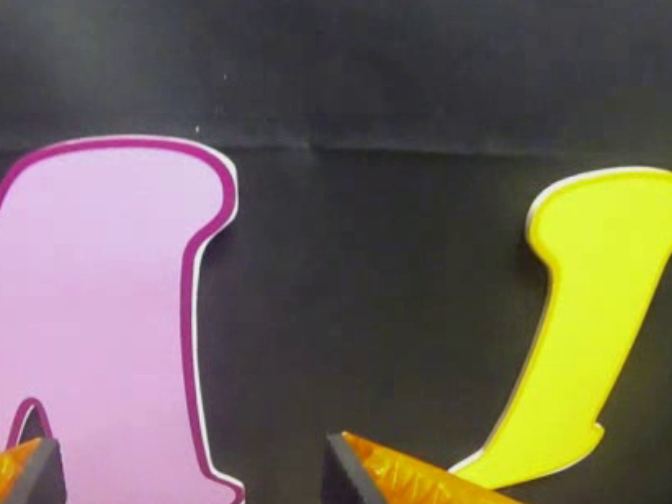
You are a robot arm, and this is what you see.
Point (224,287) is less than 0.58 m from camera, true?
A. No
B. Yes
B
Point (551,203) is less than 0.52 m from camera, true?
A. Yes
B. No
A
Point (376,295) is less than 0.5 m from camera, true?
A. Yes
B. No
A
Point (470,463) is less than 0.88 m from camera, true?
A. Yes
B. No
A
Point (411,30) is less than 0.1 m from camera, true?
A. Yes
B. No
B
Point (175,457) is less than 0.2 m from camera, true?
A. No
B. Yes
A
